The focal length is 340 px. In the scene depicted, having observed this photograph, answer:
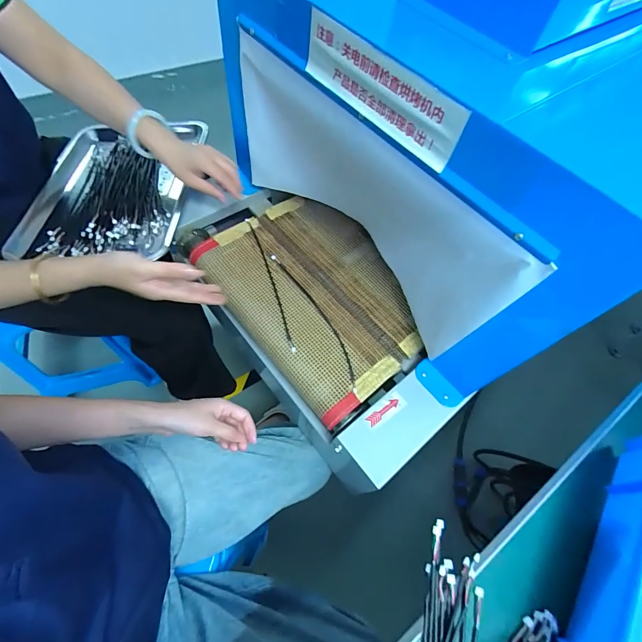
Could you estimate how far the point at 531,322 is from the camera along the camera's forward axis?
354 millimetres

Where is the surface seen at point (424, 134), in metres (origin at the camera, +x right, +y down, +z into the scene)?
(0.102, -0.184, 0.339)

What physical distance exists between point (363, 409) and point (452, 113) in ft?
1.216

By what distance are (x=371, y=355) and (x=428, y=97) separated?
0.347 m

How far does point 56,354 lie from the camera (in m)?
1.056

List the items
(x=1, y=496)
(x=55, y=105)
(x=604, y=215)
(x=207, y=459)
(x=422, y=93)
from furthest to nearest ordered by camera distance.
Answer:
1. (x=55, y=105)
2. (x=207, y=459)
3. (x=422, y=93)
4. (x=604, y=215)
5. (x=1, y=496)

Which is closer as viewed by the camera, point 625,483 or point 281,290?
point 625,483

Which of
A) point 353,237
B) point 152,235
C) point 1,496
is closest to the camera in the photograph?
point 1,496

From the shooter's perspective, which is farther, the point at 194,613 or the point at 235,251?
the point at 235,251

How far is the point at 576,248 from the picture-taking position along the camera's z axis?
28.6 centimetres

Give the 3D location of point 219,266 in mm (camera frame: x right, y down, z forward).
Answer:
(-177, -95, 600)

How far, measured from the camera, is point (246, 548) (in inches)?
28.88

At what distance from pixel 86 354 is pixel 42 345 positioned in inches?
4.62

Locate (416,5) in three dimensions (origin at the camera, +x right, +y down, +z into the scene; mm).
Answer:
(110, -363, 396)

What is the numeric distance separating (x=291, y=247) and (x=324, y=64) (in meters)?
0.295

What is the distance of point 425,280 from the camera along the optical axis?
20.45 inches

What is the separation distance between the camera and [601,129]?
59.1 cm

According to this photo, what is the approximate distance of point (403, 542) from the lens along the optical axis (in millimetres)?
1060

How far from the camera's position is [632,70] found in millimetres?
555

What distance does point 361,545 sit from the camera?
109.8 centimetres

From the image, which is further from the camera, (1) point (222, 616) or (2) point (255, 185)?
(2) point (255, 185)

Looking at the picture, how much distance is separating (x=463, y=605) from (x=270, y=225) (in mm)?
600

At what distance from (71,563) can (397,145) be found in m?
0.474
